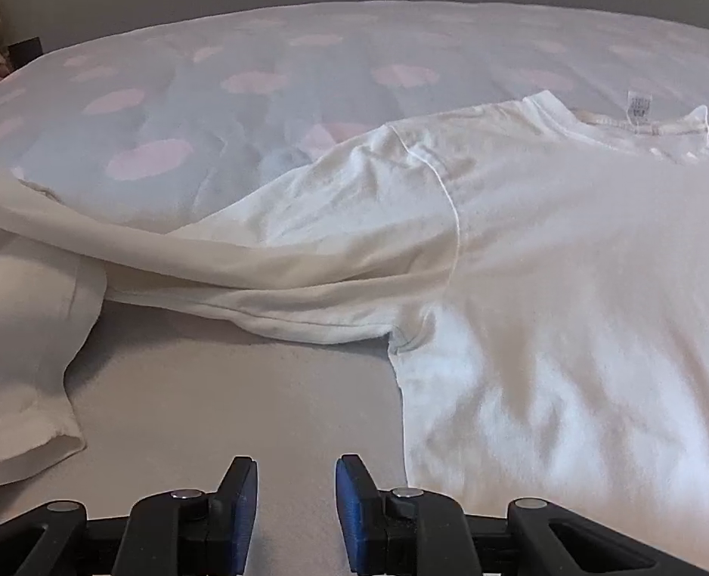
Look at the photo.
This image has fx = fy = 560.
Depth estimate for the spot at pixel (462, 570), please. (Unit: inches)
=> 2.9 inches
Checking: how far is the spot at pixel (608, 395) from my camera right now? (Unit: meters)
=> 0.209 meters
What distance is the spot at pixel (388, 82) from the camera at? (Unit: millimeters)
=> 519 millimeters
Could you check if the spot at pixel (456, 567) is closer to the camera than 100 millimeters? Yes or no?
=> yes
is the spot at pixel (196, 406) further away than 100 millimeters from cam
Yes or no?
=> yes
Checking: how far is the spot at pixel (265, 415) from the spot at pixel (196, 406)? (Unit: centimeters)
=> 3.0 centimeters
